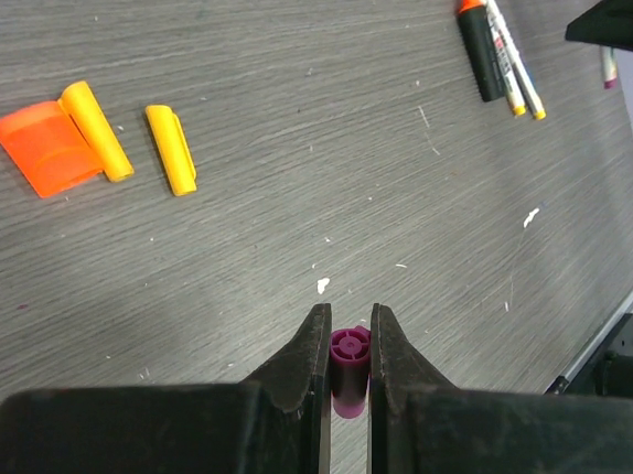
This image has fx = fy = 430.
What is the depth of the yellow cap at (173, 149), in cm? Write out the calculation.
Actual span ≈ 4.2 cm
Edges: (158, 105), (188, 192)
Apparent span = √((188 - 158)² + (192 - 105)²) = 92 px
Distance from the camera = focal length × actual span / apparent span = 430 × 4.2 / 92 = 19.6 cm
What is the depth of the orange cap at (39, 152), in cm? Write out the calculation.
Actual span ≈ 2.6 cm
Edges: (19, 167), (75, 128)
Apparent span = √((75 - 19)² + (167 - 128)²) = 68 px
Distance from the camera = focal length × actual span / apparent span = 430 × 2.6 / 68 = 16.4 cm
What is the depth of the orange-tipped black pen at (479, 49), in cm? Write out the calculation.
Actual span ≈ 2.3 cm
Edges: (466, 52), (494, 46)
Apparent span = √((494 - 466)² + (52 - 46)²) = 29 px
Distance from the camera = focal length × actual span / apparent span = 430 × 2.3 / 29 = 34.1 cm
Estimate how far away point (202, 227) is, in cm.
21.7
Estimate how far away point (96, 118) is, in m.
0.18
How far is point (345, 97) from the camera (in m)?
0.28
